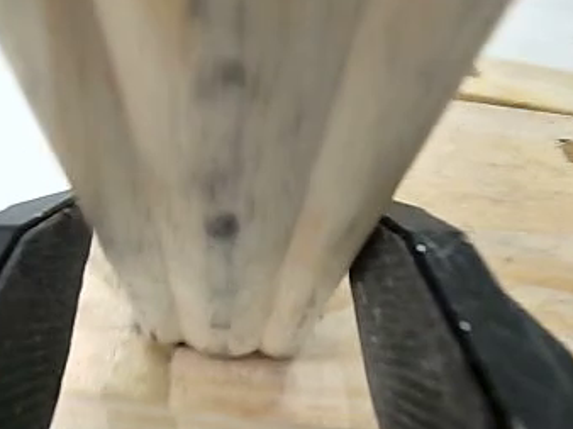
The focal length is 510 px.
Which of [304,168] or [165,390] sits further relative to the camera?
[165,390]

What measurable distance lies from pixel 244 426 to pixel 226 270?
48mm

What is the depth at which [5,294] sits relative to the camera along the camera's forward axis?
6.2 cm

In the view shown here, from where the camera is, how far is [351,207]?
0.067 meters

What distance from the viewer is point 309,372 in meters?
0.123

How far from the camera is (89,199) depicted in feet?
0.213

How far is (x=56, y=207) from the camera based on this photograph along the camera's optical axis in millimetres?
78

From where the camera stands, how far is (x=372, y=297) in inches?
3.26

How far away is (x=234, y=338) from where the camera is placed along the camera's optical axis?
0.354ft

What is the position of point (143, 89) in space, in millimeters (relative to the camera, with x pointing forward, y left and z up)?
(50, 14, 13)

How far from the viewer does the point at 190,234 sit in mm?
71

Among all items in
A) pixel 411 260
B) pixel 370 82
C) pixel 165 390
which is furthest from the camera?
pixel 165 390

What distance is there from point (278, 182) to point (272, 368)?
7.2 centimetres

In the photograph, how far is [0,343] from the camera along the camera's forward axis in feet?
0.199

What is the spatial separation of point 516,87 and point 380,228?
18.9 centimetres

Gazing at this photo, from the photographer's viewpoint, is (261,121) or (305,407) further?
(305,407)

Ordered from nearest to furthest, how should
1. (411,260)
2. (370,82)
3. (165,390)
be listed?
(370,82), (411,260), (165,390)

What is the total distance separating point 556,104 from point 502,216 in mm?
95

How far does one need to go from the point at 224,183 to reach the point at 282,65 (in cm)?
1.8

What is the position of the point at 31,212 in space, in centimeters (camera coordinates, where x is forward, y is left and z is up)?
(7.4, 3.9, 0.0)

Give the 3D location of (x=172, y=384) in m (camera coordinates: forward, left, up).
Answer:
(0.114, 0.025, -0.037)

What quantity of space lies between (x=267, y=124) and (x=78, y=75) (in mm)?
20

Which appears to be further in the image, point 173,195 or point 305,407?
point 305,407
